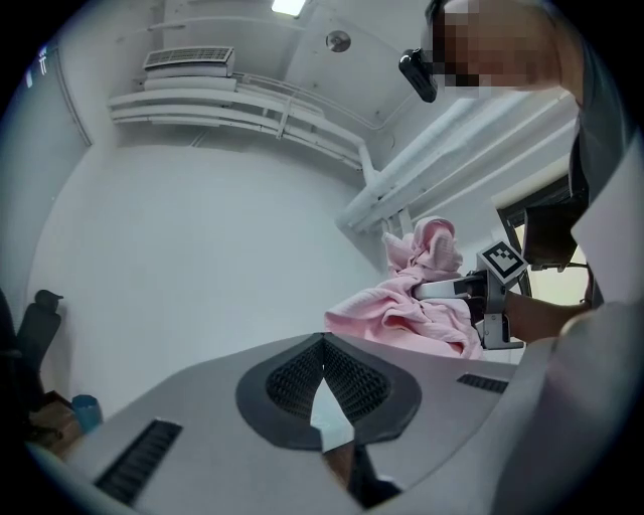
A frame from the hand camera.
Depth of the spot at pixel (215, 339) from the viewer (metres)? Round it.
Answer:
Around 0.74 m.
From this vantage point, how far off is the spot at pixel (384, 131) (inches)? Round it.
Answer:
I'd say 55 in.
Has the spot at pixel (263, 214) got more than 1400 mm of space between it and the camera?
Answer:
No
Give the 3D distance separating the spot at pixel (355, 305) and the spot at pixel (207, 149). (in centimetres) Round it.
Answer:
I'd say 171 cm.
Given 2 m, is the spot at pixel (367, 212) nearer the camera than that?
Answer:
Yes
